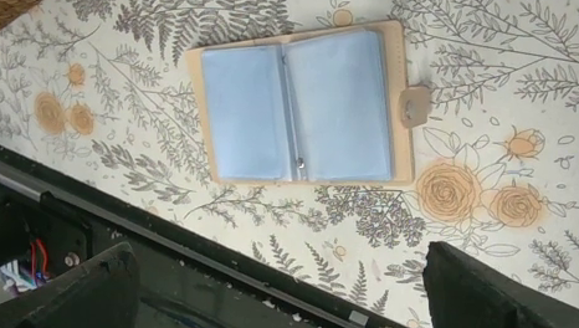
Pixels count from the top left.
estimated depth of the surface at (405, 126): 12 in
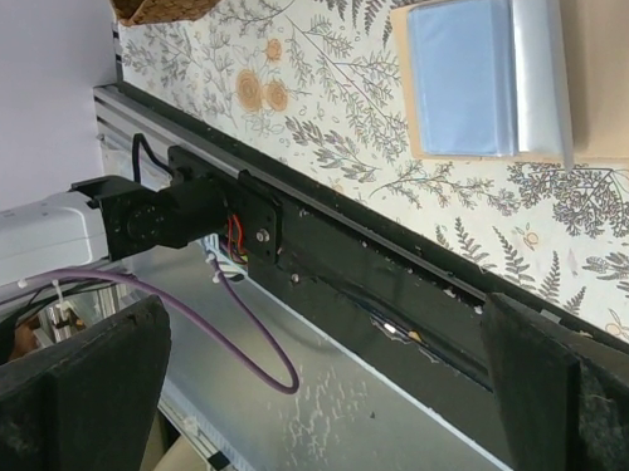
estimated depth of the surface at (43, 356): 4 in
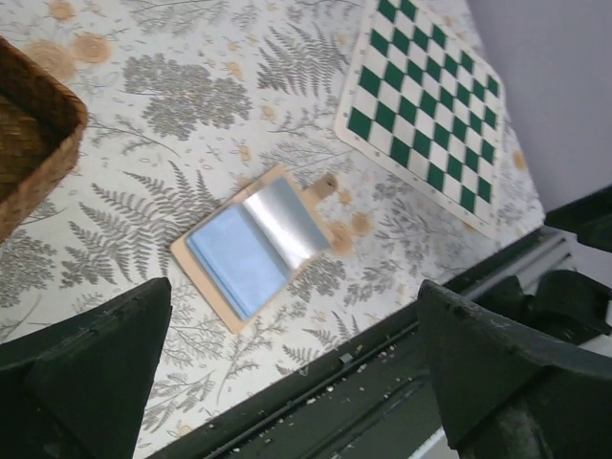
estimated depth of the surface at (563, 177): 30 in
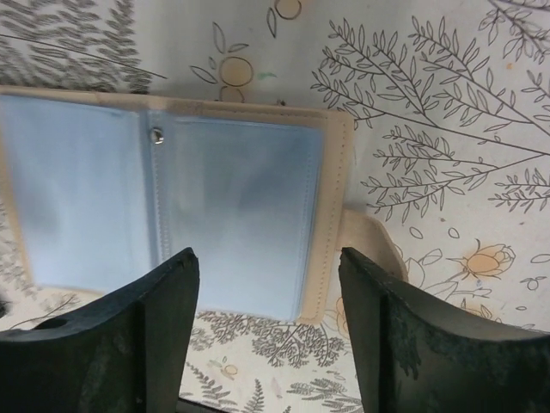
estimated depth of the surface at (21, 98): 6 in
